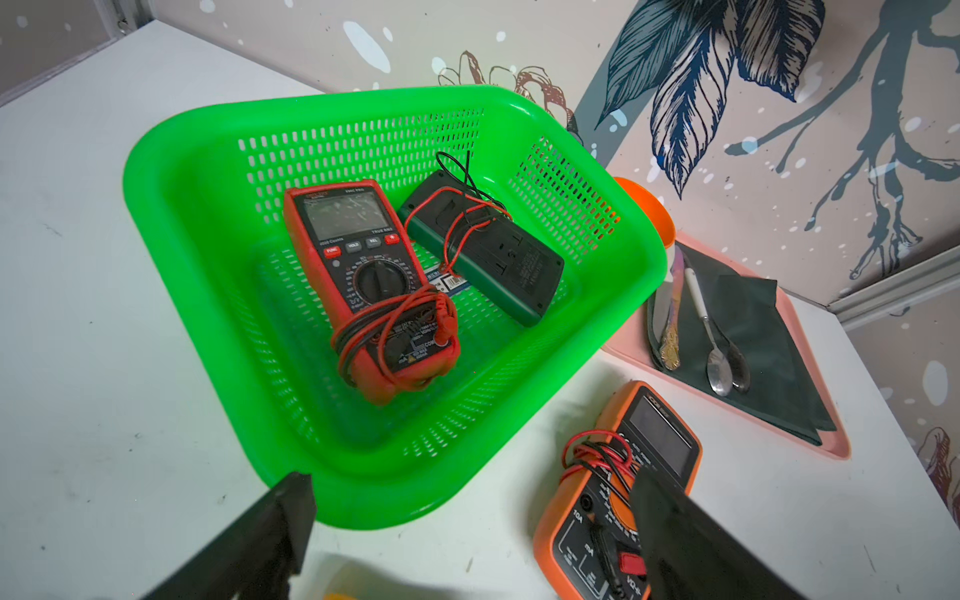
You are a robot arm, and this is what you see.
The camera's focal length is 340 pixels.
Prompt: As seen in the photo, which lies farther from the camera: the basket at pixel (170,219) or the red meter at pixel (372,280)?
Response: That would be the red meter.

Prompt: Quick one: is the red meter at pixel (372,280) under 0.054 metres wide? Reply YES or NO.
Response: NO

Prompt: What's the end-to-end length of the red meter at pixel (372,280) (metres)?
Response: My estimate is 0.17 metres.

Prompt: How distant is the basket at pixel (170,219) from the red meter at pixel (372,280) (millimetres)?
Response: My estimate is 112 millimetres.

